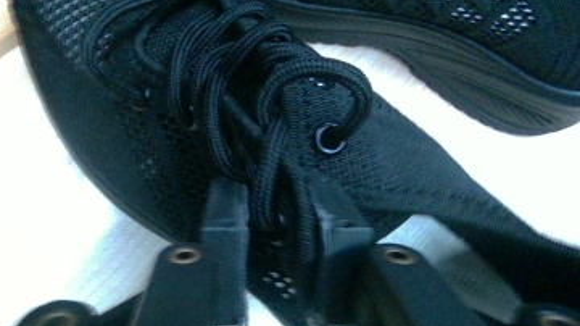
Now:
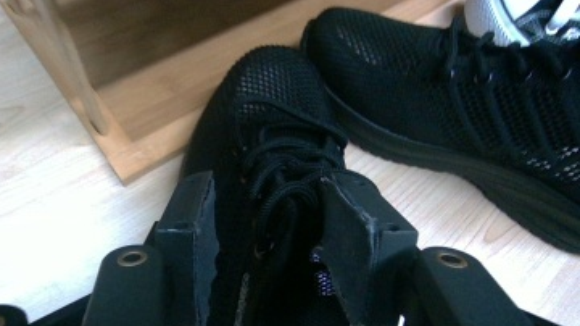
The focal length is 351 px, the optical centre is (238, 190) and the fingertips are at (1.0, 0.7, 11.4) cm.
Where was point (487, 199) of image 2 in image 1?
[414, 76]
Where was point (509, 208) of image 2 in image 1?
[440, 85]
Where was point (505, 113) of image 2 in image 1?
out of view
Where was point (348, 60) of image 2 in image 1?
out of view
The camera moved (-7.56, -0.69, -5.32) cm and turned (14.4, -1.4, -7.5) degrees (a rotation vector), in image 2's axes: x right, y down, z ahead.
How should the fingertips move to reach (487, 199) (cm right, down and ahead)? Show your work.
Match in image 1: (414, 76)
Lens distortion: small
With the camera's turn undone = (414, 76) rotated by (-14.4, 1.4, 7.5) degrees = (425, 190)
Disparity in x = 425 - 487 = -62 px
Pixels from centre = 425 - 238 = 187 px
Depth = (focal length · move right - pixels from centre · move ahead) / disparity = (351 · (-7.56) - 187 · (-5.32)) / (-62) = (-2653.56 - (-994.84)) / (-62) = -1658.72 / (-62) = 26.8 cm
Right of the camera ≈ 19.2 cm
Down from the camera ≈ 0.7 cm
Offset = (right, down, depth) - fingertips = (19.2, 0.7, 26.8) - (1.0, 0.7, 11.4) = (18.2, 0.0, 15.4) cm
Between the fingers? no
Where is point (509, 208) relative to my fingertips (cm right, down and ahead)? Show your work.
Match in image 1: (440, 85)
Lens distortion: small
With the camera's turn undone = (440, 85) rotated by (-14.4, 1.4, 7.5) degrees = (451, 202)
Disparity in x = 451 - 509 = -58 px
Pixels from centre = 451 - 238 = 213 px
Depth = (focal length · move right - pixels from centre · move ahead) / disparity = (351 · (-7.56) - 213 · (-5.32)) / (-58) = (-2653.56 - (-1133.16)) / (-58) = -1520.4 / (-58) = 26.2 cm
Right of the camera ≈ 20.5 cm
Down from the camera ≈ 1.4 cm
Offset = (right, down, depth) - fingertips = (20.5, 1.4, 26.2) - (1.0, 0.7, 11.4) = (19.5, 0.7, 14.8) cm
Between the fingers? no
